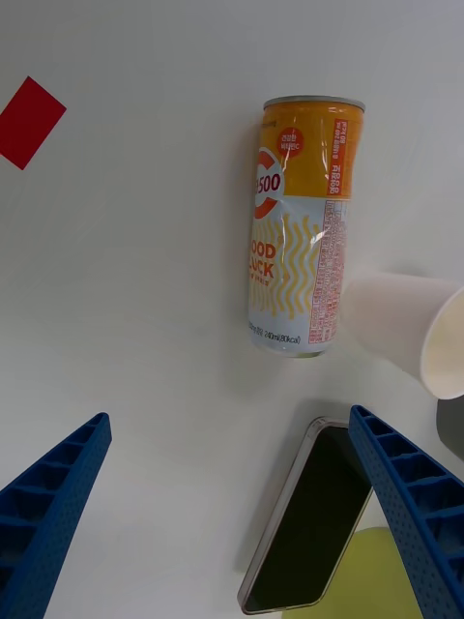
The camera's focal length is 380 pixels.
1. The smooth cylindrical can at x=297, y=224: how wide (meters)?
0.049 meters
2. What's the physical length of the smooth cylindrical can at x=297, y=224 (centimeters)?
12.6 centimeters
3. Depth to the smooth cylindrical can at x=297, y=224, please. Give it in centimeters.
19.2 centimeters
